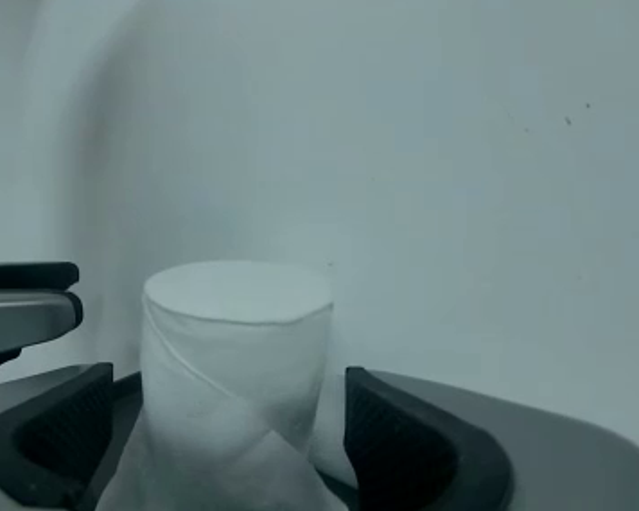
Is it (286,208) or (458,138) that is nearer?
(458,138)

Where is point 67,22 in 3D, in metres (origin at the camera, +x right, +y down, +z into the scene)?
(-0.375, -0.394, 0.219)

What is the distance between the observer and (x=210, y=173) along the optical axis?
13.3cm

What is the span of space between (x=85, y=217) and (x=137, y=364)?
0.559 ft

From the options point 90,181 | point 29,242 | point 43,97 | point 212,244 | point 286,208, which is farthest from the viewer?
point 29,242

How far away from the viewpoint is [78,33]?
0.655ft

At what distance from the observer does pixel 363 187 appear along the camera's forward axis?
0.10m

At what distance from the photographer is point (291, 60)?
0.347 feet

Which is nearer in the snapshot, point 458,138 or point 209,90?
point 458,138

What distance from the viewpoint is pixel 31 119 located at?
0.32m

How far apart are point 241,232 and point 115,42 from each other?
0.798 feet

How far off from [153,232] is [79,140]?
0.20 meters

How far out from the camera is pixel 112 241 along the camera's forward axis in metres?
0.19

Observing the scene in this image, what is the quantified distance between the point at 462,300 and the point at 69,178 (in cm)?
39.2

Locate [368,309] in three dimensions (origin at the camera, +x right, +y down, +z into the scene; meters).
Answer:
(0.019, 0.021, 0.109)

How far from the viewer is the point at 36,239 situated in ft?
1.07

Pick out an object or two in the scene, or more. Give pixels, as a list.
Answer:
- toilet paper roll (239, 334)

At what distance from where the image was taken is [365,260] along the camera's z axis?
107 millimetres
